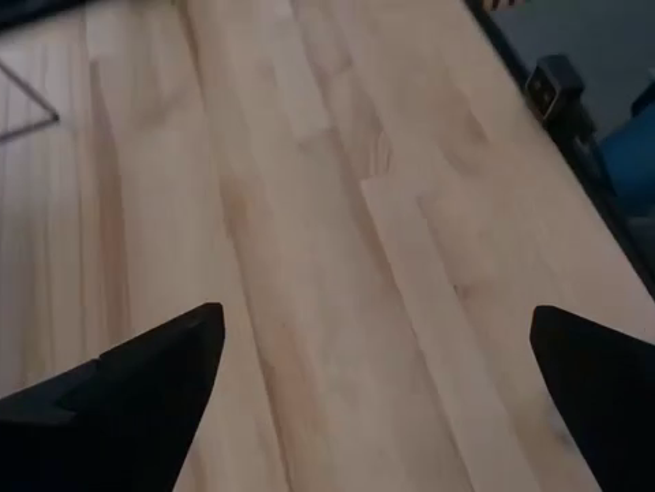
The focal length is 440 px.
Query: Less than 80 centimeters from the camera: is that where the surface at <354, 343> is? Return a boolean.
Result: true
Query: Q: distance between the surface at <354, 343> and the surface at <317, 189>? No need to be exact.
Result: 16 centimeters
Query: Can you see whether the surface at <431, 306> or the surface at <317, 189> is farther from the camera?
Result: the surface at <317, 189>
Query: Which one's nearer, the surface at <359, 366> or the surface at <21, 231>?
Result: the surface at <359, 366>
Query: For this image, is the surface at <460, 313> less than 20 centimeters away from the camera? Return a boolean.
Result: false
